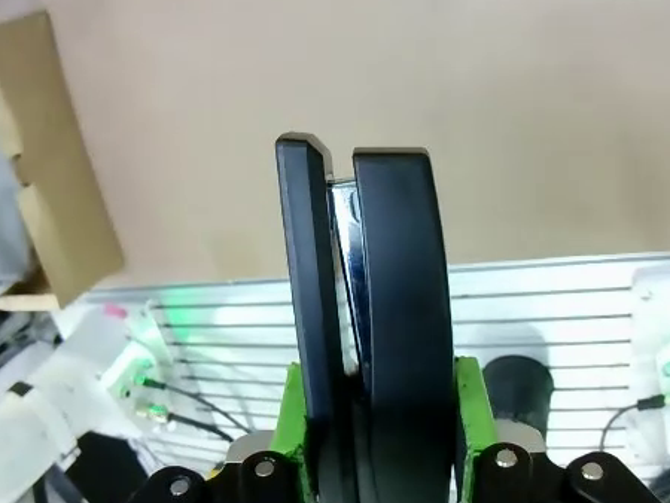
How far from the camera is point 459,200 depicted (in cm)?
33.5

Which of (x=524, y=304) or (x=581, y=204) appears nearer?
(x=581, y=204)

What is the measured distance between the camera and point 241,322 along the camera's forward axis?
65.9cm

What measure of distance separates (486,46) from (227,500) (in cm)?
27.2

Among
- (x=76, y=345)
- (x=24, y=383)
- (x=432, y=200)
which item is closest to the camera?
(x=432, y=200)

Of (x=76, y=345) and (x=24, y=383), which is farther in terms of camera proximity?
(x=76, y=345)

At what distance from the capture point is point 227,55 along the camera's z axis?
34.7cm

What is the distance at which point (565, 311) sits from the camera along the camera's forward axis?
1.620 ft

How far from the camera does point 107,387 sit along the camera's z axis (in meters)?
0.68

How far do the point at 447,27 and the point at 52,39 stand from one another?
1.067ft

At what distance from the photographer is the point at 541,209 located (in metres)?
0.32

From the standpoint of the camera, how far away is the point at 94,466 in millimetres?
1936

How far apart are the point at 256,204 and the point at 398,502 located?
29.2cm

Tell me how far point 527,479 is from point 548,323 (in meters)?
0.45

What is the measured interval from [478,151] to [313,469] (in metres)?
0.24

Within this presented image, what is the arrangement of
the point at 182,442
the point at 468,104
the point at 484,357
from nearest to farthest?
the point at 468,104, the point at 484,357, the point at 182,442

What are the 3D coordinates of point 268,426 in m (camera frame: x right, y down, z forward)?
(-0.094, 0.244, 0.727)

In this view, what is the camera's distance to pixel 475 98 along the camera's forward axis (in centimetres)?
30.2

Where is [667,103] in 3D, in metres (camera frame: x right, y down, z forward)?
(0.188, -0.085, 0.259)

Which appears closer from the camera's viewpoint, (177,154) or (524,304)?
(177,154)

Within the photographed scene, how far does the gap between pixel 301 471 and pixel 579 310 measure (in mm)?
453

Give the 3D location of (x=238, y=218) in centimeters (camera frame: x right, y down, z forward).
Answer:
(-7.3, -2.5, 40.5)

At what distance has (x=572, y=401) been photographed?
53.0cm
